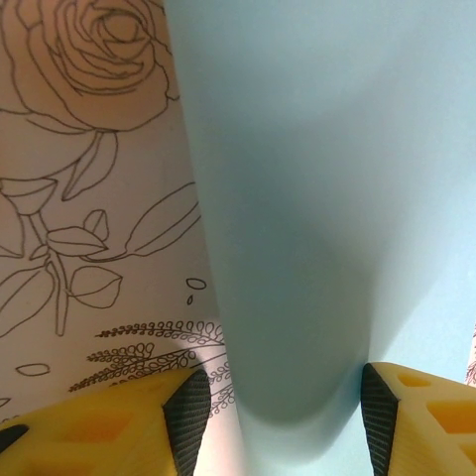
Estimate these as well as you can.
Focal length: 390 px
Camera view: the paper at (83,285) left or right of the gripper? Left, judging by the image.
